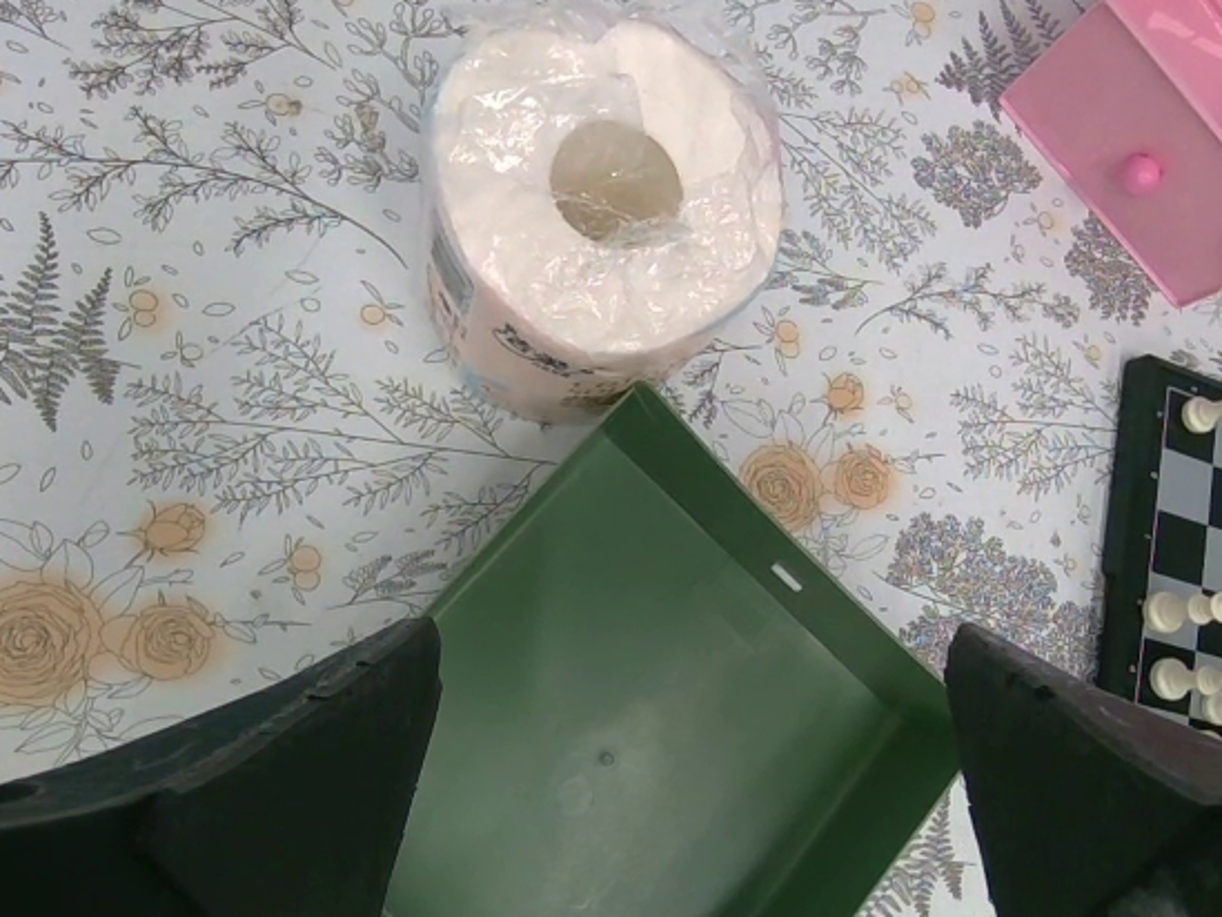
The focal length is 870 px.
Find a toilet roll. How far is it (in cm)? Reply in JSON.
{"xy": [608, 185], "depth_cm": 25.8}
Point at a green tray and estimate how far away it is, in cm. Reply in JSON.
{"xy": [686, 755], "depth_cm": 34.8}
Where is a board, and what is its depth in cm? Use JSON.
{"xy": [1191, 530], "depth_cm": 42.3}
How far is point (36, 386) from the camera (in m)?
0.30
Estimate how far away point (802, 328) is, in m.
0.39
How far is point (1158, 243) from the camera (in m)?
0.44
